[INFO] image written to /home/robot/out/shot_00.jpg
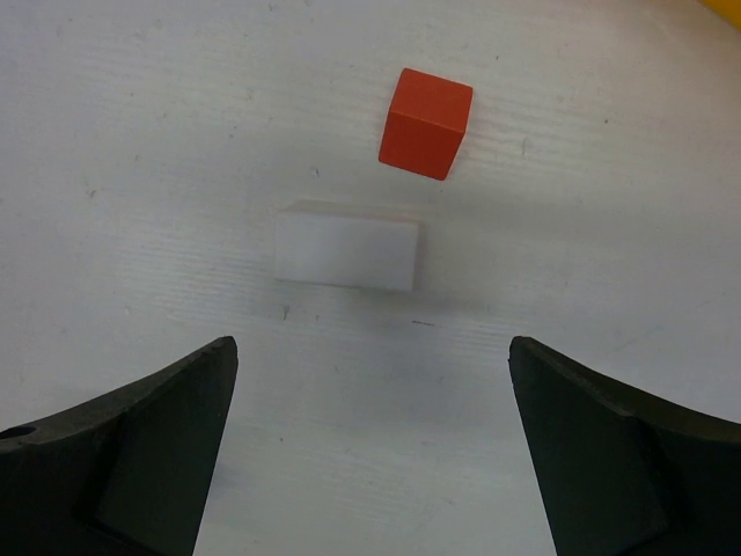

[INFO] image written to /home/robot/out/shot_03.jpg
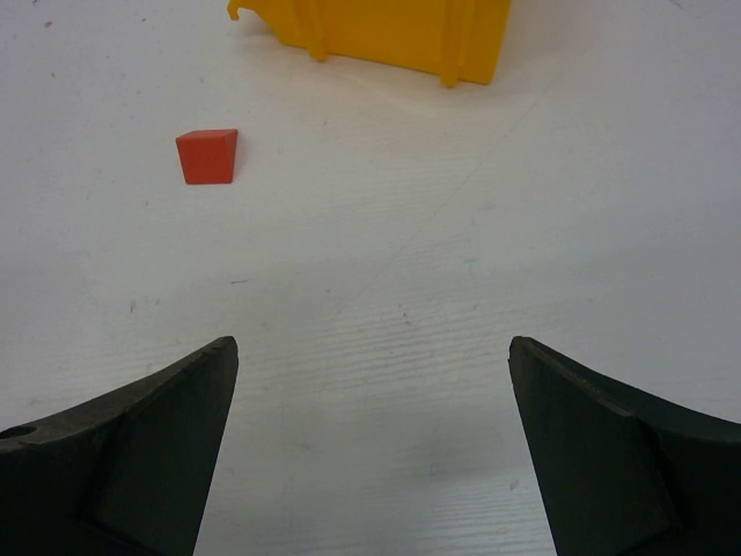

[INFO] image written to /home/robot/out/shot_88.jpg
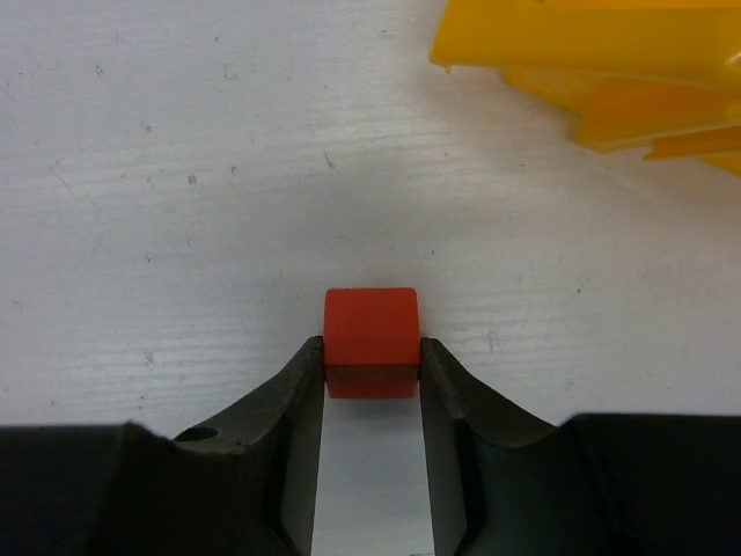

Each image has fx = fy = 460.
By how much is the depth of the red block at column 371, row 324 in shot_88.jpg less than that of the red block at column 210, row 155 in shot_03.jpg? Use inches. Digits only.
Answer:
5.3
